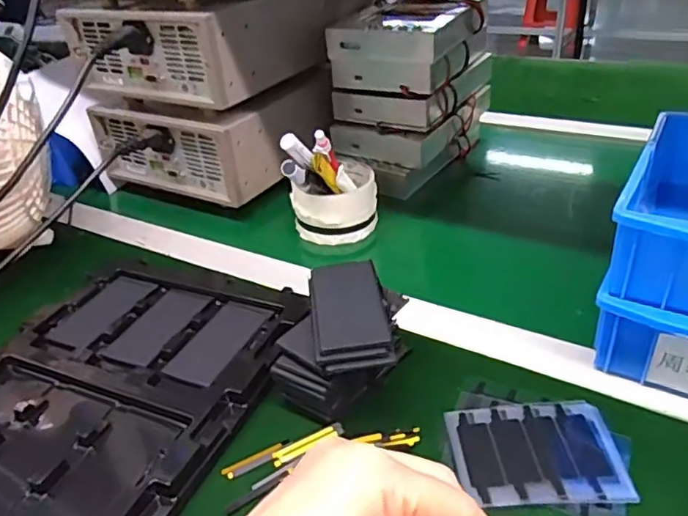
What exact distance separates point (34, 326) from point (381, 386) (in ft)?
0.941

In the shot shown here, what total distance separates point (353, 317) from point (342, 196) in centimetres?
20.6

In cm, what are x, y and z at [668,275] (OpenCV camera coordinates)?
(19.4, 1.1, 34.1)

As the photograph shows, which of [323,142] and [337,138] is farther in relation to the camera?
[337,138]

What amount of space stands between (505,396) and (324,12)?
1.611 ft

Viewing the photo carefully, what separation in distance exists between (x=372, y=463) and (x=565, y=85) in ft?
3.241

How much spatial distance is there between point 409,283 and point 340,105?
0.833 feet

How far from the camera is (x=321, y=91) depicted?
2.208 feet

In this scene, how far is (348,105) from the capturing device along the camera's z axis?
0.676m

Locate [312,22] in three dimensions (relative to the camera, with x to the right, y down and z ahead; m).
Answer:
(-0.036, -0.270, 0.654)

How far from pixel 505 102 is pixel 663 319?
80.6 cm

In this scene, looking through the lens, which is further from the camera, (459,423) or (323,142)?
(323,142)

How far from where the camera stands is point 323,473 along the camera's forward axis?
195 mm

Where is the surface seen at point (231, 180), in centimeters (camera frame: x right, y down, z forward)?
(-12.0, -8.3, 61.2)

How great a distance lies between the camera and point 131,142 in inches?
24.63

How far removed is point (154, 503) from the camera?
330 mm

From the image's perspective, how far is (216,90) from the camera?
560mm

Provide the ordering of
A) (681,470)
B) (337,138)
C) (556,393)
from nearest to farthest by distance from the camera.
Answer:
1. (681,470)
2. (556,393)
3. (337,138)

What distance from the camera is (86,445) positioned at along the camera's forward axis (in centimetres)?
36.8

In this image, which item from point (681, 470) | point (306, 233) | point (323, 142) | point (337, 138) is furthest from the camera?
point (337, 138)

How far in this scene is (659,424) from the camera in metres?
0.362

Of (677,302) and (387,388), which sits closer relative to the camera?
(677,302)

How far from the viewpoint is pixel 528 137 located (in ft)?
2.436
